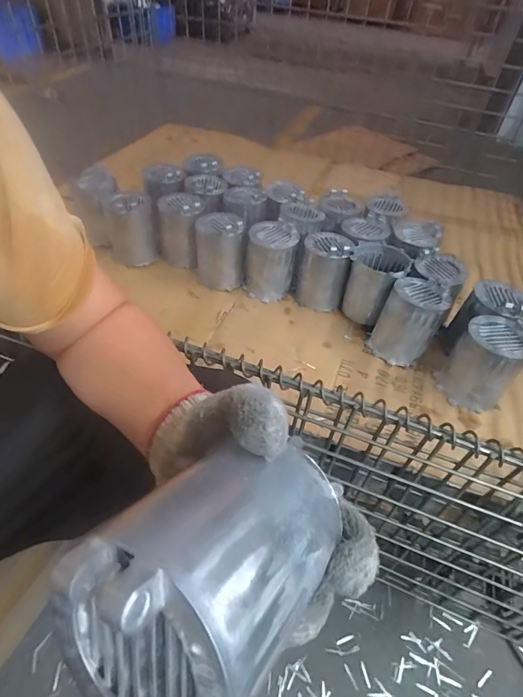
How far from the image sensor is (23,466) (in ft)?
1.451

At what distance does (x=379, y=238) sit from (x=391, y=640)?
0.714 metres

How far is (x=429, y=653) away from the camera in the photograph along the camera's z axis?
686 mm

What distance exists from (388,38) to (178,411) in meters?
2.277

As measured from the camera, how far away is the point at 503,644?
703 mm

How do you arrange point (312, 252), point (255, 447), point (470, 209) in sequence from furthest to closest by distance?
point (470, 209) > point (312, 252) > point (255, 447)

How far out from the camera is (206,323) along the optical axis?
68.4 centimetres

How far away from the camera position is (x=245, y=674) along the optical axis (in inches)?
4.99

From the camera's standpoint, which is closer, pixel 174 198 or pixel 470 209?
pixel 174 198

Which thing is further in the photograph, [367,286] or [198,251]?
[198,251]

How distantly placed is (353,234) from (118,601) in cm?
66.6

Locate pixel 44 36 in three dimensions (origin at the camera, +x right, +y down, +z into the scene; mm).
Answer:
(-444, -638, 803)

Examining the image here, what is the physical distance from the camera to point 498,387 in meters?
0.532

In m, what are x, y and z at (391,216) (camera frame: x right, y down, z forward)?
(0.250, -0.255, 0.758)

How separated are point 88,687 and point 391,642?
0.727 meters

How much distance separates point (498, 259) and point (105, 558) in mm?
1043

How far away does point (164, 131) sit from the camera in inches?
48.73

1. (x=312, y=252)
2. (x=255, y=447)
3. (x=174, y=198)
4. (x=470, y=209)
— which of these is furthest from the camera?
(x=470, y=209)

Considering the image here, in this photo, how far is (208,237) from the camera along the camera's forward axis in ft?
2.166

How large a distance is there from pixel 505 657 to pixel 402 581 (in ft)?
0.807

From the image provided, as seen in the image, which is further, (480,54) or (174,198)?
(480,54)

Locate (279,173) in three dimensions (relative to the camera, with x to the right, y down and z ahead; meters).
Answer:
(0.060, -0.566, 1.270)

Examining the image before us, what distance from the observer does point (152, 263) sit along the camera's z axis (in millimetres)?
759
